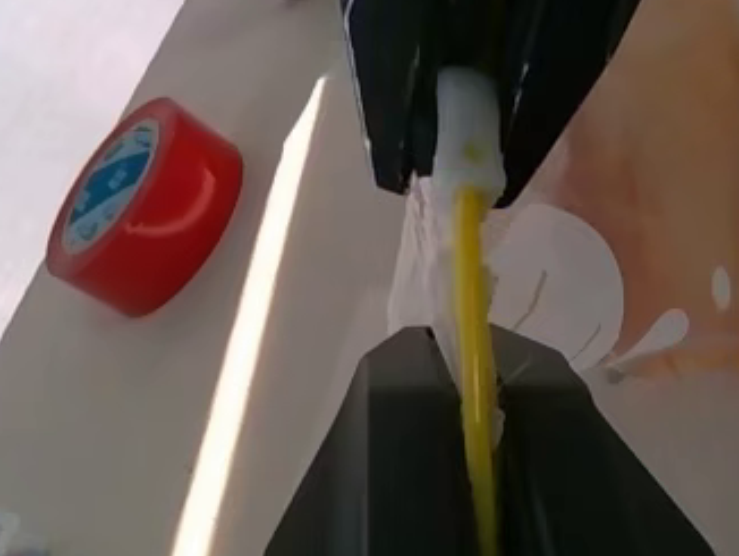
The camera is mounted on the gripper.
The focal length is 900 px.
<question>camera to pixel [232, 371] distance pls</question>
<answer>Roughly 409 millimeters.</answer>
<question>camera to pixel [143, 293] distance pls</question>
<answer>Roughly 486 millimeters.</answer>
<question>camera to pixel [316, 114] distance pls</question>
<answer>Roughly 483 millimeters.</answer>
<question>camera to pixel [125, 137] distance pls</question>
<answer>Roughly 519 millimeters.</answer>
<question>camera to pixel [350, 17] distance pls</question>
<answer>Roughly 79 millimeters.</answer>
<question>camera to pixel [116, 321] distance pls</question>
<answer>Roughly 533 millimeters.</answer>
